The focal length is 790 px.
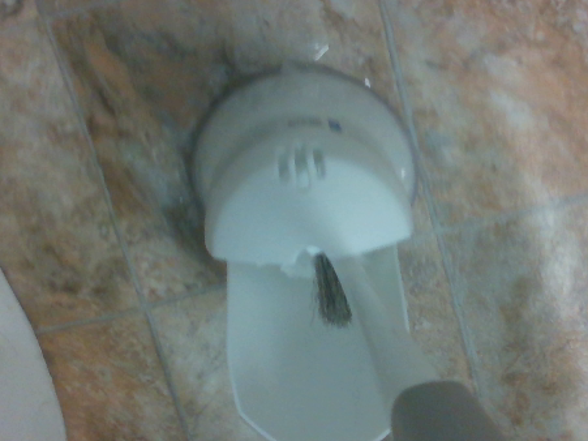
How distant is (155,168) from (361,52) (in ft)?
0.463

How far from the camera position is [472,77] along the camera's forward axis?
45.7cm

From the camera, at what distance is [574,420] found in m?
0.511

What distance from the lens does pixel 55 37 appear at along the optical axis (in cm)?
45.9

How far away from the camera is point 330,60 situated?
1.505 ft

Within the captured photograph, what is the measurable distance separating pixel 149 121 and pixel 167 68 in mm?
34

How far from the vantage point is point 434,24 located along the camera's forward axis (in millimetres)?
450

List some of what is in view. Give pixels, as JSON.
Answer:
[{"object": "small white brush holder", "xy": [305, 165]}]

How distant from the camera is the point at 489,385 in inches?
19.92

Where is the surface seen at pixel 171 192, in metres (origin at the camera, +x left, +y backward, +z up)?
(0.075, -0.481, 0.017)

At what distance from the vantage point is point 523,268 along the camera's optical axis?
1.593 feet

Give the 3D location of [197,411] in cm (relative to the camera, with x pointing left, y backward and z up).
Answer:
(6.3, -51.6, -12.4)

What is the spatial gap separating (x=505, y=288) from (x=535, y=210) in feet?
0.169

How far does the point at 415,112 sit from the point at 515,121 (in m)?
0.058

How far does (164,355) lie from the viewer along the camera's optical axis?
0.507 meters
